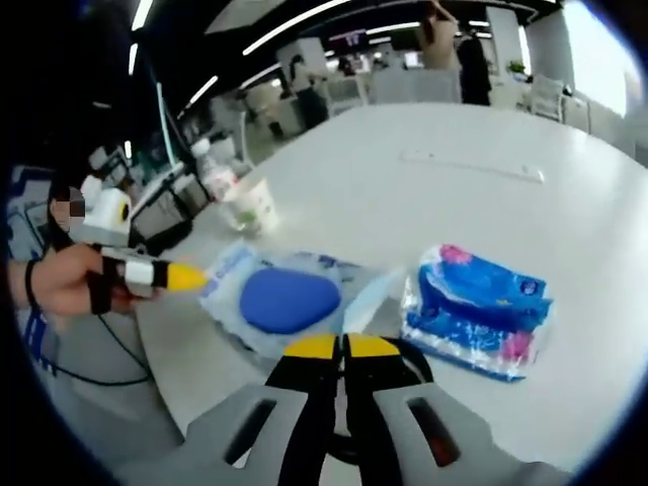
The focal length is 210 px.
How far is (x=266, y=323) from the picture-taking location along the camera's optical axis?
170 mm

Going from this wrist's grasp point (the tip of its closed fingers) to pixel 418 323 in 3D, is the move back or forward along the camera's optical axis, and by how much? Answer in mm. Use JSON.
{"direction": "forward", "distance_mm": 29}

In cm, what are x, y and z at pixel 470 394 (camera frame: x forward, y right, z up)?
(10.5, 10.4, -11.9)

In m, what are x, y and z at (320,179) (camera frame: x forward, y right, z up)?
(0.410, -0.025, 0.114)

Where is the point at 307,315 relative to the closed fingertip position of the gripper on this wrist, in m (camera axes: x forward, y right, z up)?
(0.034, -0.032, -0.006)

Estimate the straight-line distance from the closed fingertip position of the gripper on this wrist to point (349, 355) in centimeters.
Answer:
4.5

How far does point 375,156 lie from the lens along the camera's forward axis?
0.42m

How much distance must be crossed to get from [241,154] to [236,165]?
0.20 m

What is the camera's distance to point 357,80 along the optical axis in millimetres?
1928

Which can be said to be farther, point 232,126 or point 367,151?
point 232,126

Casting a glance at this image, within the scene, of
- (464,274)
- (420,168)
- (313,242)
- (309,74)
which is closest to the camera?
(464,274)

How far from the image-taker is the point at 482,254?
7.47 inches

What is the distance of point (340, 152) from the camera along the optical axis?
0.49m

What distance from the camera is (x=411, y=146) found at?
42.0cm

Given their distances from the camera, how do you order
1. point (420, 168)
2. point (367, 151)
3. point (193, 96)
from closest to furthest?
1. point (420, 168)
2. point (367, 151)
3. point (193, 96)

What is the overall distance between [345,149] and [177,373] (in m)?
0.56

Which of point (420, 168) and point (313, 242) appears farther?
point (420, 168)

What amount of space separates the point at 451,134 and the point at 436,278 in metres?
0.44

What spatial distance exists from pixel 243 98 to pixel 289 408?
5026 mm

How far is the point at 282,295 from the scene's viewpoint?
18.9 centimetres

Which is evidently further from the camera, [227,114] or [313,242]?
[227,114]

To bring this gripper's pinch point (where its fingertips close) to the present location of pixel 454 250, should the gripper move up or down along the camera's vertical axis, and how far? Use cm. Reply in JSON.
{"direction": "up", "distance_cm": 4.3}

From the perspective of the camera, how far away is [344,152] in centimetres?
48.6

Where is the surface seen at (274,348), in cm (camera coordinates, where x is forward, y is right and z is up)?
(15.7, -4.8, -9.2)

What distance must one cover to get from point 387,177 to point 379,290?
0.25m

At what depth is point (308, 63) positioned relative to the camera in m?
2.64

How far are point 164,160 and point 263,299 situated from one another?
1.610 feet
